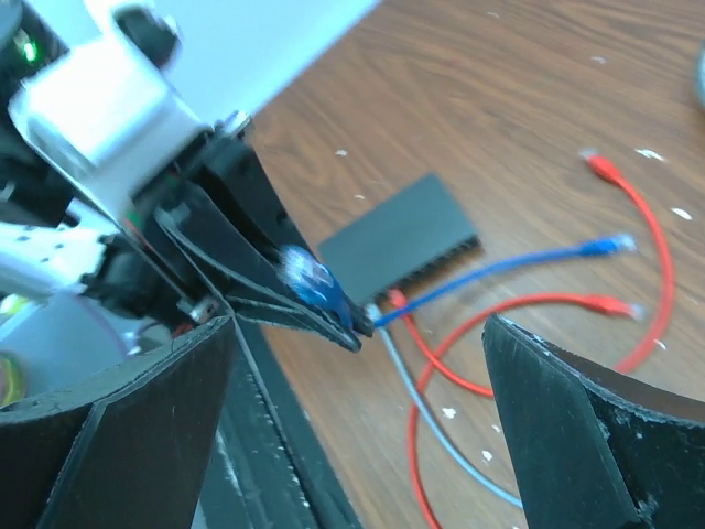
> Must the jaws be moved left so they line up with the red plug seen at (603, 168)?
No
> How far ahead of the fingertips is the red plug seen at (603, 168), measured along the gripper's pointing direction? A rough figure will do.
~26 centimetres
